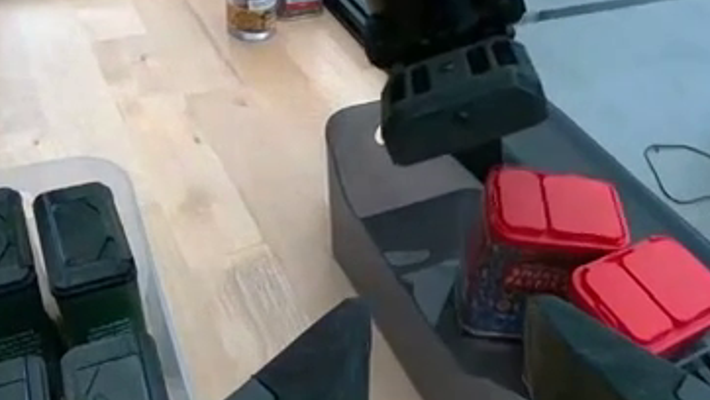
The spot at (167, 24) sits 54.5 centimetres from the camera.
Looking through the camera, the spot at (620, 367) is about 7.5 centimetres away.
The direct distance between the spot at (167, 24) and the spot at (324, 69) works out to 14.3 centimetres.
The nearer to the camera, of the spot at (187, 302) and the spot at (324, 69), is the spot at (187, 302).
